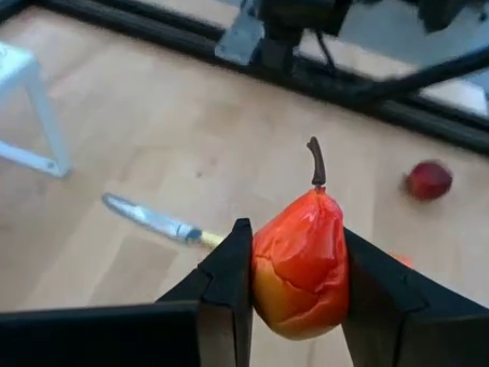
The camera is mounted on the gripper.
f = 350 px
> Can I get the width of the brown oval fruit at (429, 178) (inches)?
I'd put it at 1.8in.
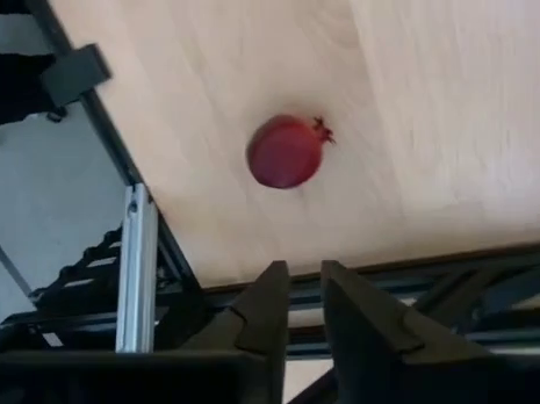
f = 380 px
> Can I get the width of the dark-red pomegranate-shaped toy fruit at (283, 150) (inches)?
I'd put it at 1.7in.
